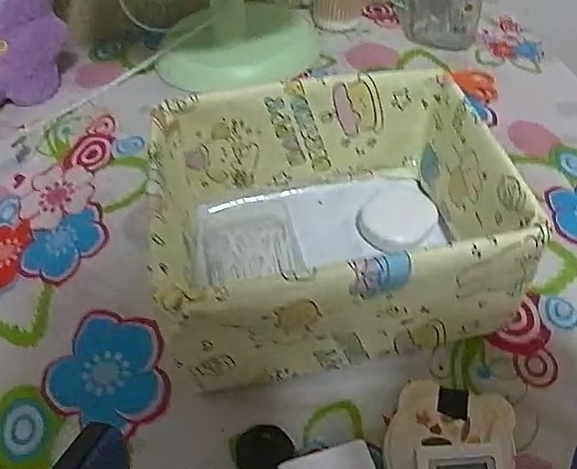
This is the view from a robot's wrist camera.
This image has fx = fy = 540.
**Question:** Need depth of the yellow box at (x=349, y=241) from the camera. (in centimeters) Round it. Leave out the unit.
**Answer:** 36

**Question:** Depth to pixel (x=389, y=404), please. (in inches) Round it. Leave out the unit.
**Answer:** 11

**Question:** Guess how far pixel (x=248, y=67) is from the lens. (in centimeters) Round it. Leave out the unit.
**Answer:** 50

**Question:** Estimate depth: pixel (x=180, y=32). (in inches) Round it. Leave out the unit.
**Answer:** 21

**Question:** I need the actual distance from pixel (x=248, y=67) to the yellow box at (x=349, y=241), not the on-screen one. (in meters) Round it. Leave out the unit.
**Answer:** 0.23

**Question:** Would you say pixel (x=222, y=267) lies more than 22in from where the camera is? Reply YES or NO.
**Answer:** NO

